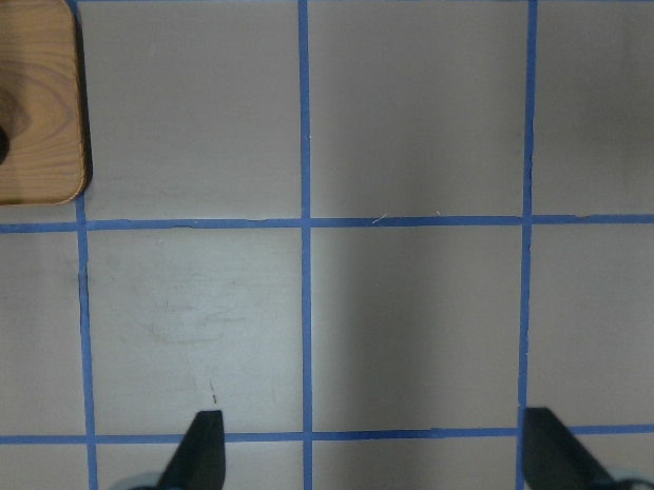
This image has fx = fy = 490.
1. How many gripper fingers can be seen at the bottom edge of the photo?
Two gripper fingers can be seen at the bottom edge.
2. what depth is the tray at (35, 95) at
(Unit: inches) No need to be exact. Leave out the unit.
20
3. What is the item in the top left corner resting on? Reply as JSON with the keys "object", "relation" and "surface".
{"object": "wooden item with a rounded corner", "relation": "on", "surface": "grey surface marked with a blue grid"}
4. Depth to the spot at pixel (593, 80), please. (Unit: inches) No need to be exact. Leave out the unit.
20
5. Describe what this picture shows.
A grey surface marked with a grid of blue lines is seen from above, with part of a brown wood-grain item at the top left and two dark gripper fingers at the bottom.
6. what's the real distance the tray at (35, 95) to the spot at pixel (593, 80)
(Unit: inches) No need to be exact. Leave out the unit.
23
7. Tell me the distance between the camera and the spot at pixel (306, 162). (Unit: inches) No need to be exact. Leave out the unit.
21
